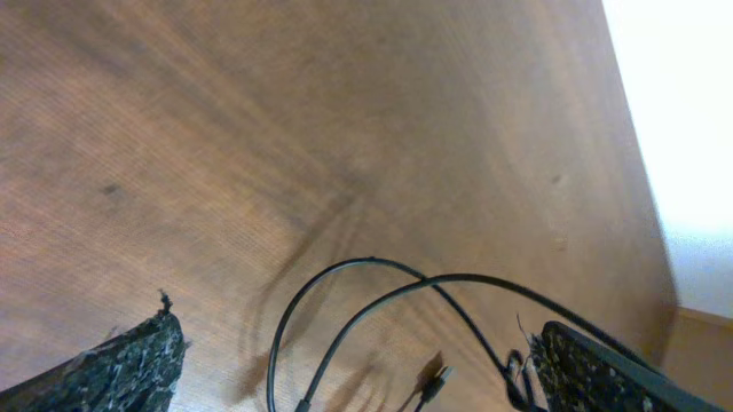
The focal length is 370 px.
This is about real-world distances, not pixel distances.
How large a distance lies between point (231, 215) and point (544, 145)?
0.316 meters

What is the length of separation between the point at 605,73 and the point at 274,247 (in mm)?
455

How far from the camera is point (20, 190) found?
135mm

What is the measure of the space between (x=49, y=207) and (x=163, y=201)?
3.9cm

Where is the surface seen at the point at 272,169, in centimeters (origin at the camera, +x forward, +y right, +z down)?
(19.6, -5.0, -1.9)

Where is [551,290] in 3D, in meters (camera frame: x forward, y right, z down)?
(0.419, 0.209, 0.095)

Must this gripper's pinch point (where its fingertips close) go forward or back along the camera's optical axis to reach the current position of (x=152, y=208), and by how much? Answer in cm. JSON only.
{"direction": "forward", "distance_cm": 6.8}

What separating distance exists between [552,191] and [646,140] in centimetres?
27.4

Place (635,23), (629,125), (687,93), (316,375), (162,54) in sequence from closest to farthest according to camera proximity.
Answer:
(162,54), (316,375), (635,23), (687,93), (629,125)

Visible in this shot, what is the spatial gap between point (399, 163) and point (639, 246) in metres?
0.565

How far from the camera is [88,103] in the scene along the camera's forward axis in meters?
0.145

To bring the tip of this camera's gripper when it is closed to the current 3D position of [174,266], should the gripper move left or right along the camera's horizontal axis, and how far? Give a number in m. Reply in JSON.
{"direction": "left", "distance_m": 0.088}

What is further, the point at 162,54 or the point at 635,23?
the point at 635,23

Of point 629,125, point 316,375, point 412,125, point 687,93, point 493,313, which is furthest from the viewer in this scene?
point 629,125

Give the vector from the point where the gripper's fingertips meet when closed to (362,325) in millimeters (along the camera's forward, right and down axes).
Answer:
(152, -2, 45)

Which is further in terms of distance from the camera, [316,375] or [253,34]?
[316,375]

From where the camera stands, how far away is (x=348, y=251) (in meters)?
0.233

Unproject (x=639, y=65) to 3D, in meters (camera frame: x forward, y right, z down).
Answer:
(0.460, 0.341, -0.176)

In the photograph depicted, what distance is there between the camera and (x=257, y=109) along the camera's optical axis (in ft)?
0.613

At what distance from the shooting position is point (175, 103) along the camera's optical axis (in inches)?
6.45

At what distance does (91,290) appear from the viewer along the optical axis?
0.152 m

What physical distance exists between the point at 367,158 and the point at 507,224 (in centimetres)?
17.9

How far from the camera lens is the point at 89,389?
0.207 feet

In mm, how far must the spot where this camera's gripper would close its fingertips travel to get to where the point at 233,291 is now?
117

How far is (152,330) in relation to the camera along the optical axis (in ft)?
0.268

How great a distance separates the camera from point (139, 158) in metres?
0.157

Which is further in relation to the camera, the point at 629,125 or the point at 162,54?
the point at 629,125
